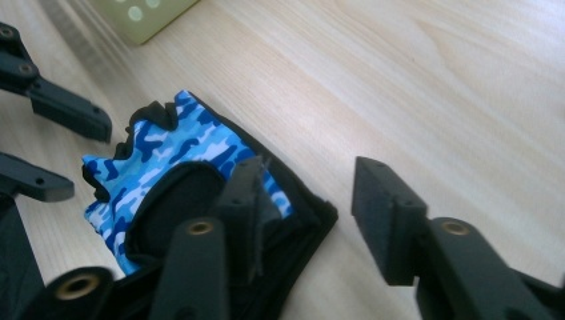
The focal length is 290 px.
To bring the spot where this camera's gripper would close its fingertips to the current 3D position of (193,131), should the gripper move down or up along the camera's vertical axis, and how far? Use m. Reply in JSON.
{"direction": "up", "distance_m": 0.022}

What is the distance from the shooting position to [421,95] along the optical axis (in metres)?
0.153

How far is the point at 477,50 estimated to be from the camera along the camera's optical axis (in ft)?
0.513

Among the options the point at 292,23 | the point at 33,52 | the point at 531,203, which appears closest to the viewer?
the point at 531,203

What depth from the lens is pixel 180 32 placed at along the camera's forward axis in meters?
0.212

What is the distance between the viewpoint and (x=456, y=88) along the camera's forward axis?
0.150m

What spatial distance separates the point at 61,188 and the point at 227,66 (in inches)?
4.54

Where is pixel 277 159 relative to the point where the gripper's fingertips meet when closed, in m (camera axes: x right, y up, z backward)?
(-0.011, 0.007, -0.041)

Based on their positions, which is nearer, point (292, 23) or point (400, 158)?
point (400, 158)

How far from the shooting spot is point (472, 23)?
16.3 centimetres

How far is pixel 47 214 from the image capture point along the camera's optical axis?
0.176 meters

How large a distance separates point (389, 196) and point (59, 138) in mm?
222

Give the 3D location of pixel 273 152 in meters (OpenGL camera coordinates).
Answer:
(-0.004, 0.004, -0.159)

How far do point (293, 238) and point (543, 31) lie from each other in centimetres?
16.9

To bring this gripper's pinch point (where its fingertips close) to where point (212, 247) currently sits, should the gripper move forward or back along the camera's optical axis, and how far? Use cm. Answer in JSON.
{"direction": "back", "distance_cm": 5.2}

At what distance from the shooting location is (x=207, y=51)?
19.9 centimetres

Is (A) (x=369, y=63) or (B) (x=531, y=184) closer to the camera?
(B) (x=531, y=184)

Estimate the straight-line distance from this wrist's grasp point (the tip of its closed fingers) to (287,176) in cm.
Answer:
2.8

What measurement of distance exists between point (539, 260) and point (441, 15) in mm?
137

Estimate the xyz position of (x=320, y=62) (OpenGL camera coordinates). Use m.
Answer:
(0.023, 0.059, -0.175)

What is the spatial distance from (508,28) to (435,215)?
0.114 metres

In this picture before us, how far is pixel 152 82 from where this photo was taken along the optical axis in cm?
20.0

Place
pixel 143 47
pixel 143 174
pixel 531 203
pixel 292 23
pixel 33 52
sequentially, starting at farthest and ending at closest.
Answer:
pixel 33 52 → pixel 143 47 → pixel 292 23 → pixel 143 174 → pixel 531 203

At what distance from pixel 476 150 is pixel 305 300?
0.106m

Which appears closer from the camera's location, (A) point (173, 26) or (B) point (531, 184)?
(B) point (531, 184)

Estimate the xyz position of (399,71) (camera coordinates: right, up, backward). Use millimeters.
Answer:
(66, 50, -162)

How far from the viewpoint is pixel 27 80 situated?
14.6 cm
